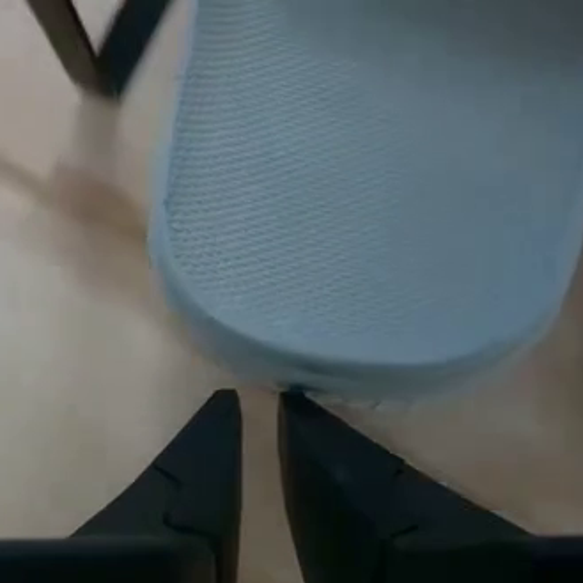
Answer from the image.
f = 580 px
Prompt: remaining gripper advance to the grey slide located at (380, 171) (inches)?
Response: 0.6 inches.

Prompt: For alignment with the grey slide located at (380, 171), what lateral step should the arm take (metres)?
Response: 0.020 metres right.

